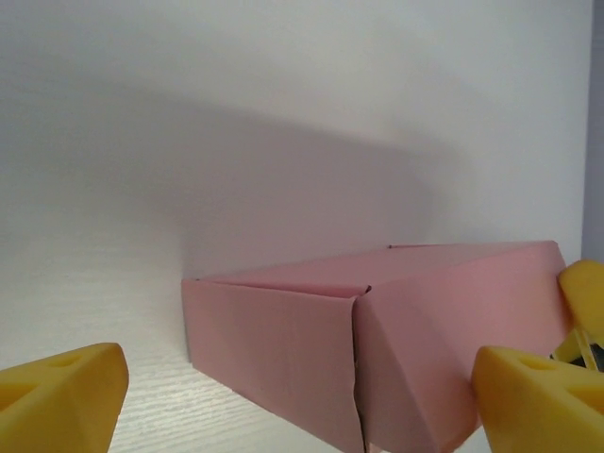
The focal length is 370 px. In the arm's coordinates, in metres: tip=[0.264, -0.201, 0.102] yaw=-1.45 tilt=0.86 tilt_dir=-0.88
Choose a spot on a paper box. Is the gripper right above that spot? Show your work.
Paper box: at (355, 346)
Going straight down, the gripper lands at: (306, 363)
Error right in the image: about 0.006 m
Error up in the image: about 0.006 m
Image right, in the arm's axes = (cos(yaw), sin(yaw)) = (cos(-1.45), sin(-1.45)) = (0.121, -0.993)
Image up, in the arm's axes = (-sin(yaw), cos(yaw)) = (0.993, 0.121)
Move = error right * image right + error up * image up = 0.006 * (0.121, -0.993) + 0.006 * (0.993, 0.121) = (0.007, -0.005) m
Goal = tip + move = (0.264, -0.201) + (0.007, -0.005) = (0.271, -0.206) m
Length of the move = sqrt(0.007^2 + (-0.005)^2) = 0.009 m
Lined up (within 0.02 m)? 0.009 < 0.02, so yes
